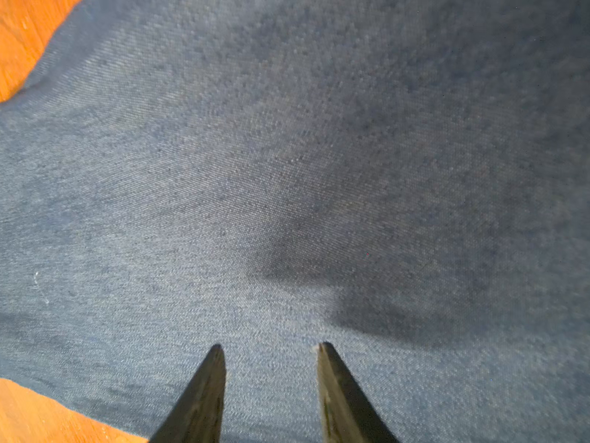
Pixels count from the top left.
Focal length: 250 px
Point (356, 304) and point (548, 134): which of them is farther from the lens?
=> Point (356, 304).
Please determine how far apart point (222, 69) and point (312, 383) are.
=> 14.2 cm.
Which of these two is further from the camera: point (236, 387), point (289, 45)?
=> Point (236, 387).
